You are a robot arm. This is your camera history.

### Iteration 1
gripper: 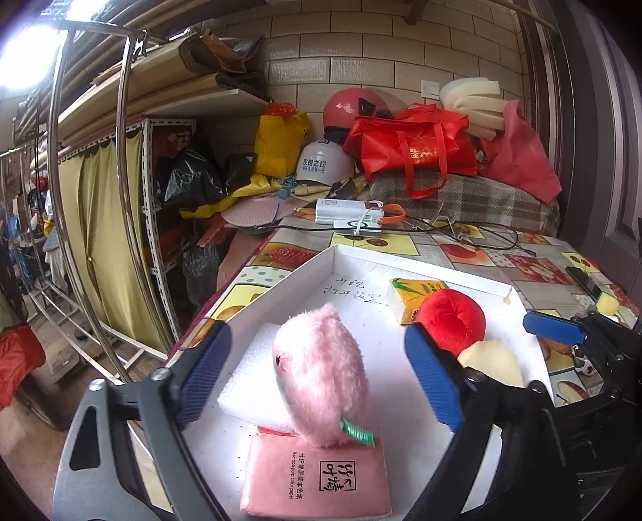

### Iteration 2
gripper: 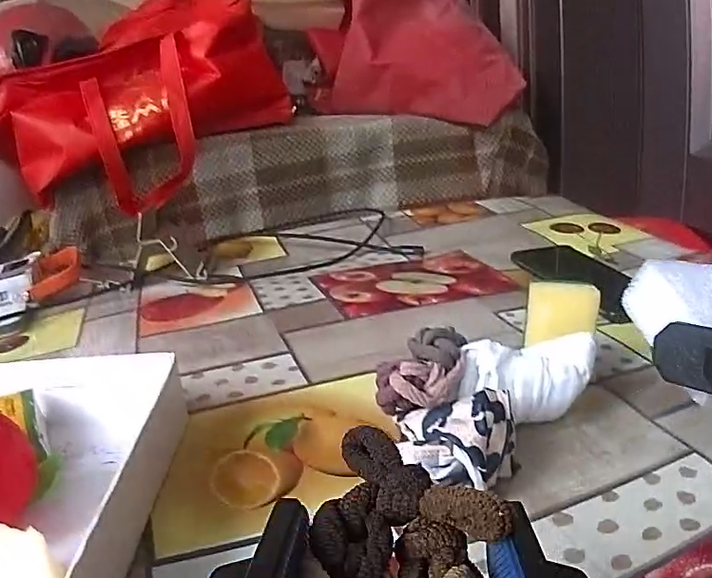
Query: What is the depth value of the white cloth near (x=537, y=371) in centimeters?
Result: About 27.3 cm
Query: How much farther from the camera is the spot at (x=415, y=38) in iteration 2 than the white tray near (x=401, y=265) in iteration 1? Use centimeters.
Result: 49.9 cm
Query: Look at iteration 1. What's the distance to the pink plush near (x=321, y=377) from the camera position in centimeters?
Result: About 9.7 cm
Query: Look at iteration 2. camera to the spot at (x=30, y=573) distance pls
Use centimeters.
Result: About 16.2 cm
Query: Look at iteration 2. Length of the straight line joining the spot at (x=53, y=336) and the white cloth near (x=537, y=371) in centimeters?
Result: About 41.4 cm
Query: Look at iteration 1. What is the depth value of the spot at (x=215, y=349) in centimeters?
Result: About 9.0 cm
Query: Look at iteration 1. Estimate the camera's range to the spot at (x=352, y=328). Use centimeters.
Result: About 23.7 cm
